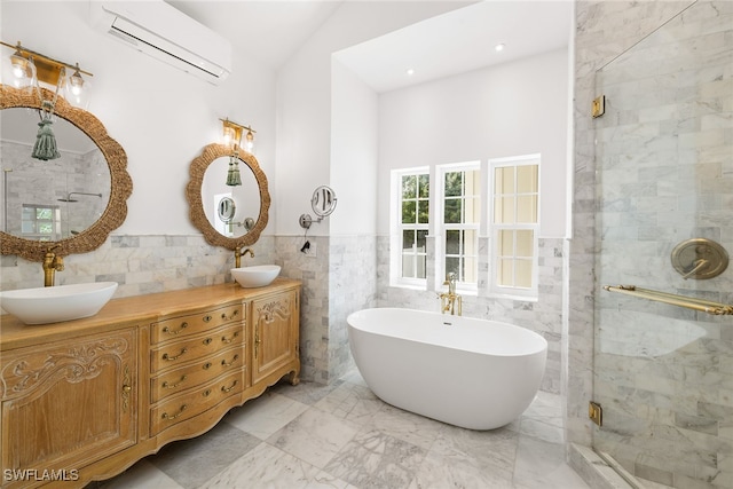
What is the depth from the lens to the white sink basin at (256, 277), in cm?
235.5
